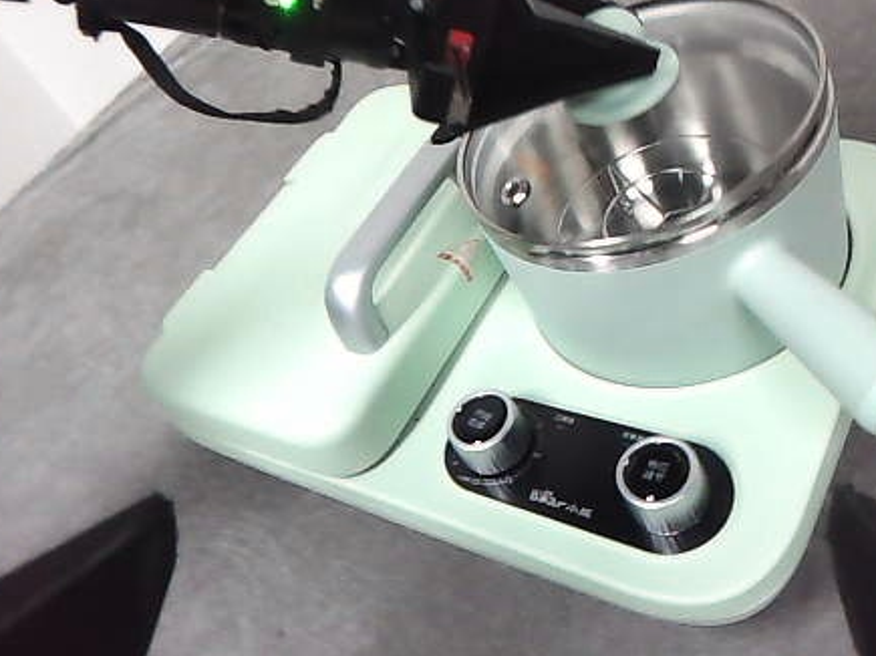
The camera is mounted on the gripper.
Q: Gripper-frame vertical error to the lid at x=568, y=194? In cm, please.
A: You'd move 2.7 cm down.
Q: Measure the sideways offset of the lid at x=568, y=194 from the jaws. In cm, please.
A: For the lid at x=568, y=194: 2.9 cm right.
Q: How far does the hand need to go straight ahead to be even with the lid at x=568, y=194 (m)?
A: 0.282 m in the pointing direction.
